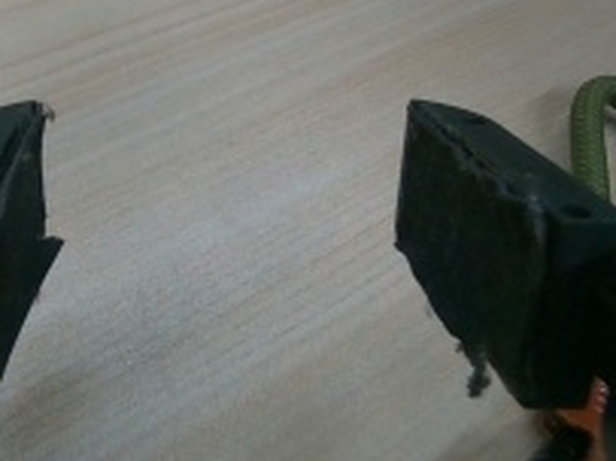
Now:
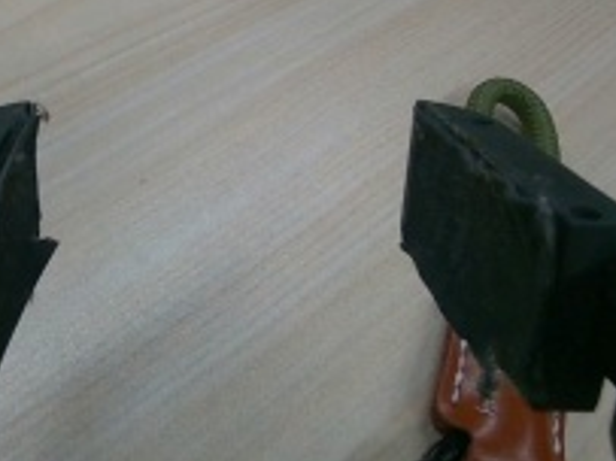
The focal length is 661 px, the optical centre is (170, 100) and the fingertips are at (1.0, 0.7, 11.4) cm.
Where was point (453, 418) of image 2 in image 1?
[572, 417]
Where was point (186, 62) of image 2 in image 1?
[278, 30]
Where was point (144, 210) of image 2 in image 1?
[235, 170]
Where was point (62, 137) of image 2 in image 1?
[148, 91]
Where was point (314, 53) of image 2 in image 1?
[409, 35]
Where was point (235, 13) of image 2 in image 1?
out of view
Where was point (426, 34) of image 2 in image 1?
[525, 30]
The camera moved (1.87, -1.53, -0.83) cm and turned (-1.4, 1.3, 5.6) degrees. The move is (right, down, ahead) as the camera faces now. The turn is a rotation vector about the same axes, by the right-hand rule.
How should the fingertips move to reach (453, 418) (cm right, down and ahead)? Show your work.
Match in image 1: (572, 417)
Lens distortion: small
Corrected for the turn = (572, 417) rotated by (1.4, -1.3, -5.6) degrees = (575, 354)
Disparity in x = 575 - 453 = 122 px
Pixels from centre = 575 - 170 = 405 px
Depth = (focal length × move right - pixels from centre × move ahead) / disparity = (661 × 1.87 - 405 × (-0.83)) / 122 = (1236.07 - (-336.15)) / 122 = 1572.22 / 122 = 12.9 cm
Right of the camera = (x - centre x) × depth / focal length = (453 - 170) × 12.9 / 661 = 5.5 cm
Down from the camera = (y - centre y) × depth / focal length = (418 - 100) × 12.9 / 661 = 6.2 cm
From the fingertips = (right, down, depth) - fingertips = (5.5, 6.2, 12.9) - (1.0, 0.7, 11.4) = (4.5, 5.5, 1.5) cm
Would the fingertips close on that exact spot? no
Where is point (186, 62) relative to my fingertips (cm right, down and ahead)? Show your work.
Match in image 1: (278, 30)
Lens distortion: small
Corrected for the turn = (278, 30) rotated by (1.4, -1.3, -5.6) degrees = (255, 4)
Disparity in x = 255 - 186 = 69 px
Pixels from centre = 255 - 170 = 85 px
Depth = (focal length × move right - pixels from centre × move ahead) / disparity = (661 × 1.87 - 85 × (-0.83)) / 69 = (1236.07 - (-70.55)) / 69 = 1306.62 / 69 = 18.9 cm
Right of the camera = (x - centre x) × depth / focal length = (186 - 170) × 18.9 / 661 = 0.5 cm
Down from the camera = (y - centre y) × depth / focal length = (62 - 100) × 18.9 / 661 = -1.1 cm
From the fingertips = (right, down, depth) - fingertips = (0.5, -1.1, 18.9) - (1.0, 0.7, 11.4) = (-0.5, -1.8, 7.5) cm
Would the fingertips close on that exact spot? no
